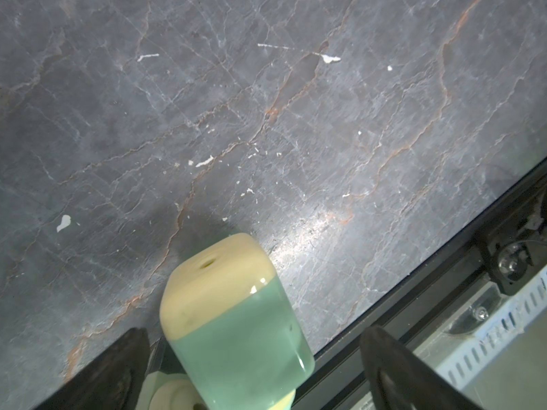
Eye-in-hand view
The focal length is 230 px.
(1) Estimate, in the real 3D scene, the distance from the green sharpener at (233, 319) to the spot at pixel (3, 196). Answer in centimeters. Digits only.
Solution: 16.1
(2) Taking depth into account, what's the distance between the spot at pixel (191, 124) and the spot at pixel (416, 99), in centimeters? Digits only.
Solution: 19.5
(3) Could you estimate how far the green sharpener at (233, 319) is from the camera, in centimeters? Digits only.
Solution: 9.3
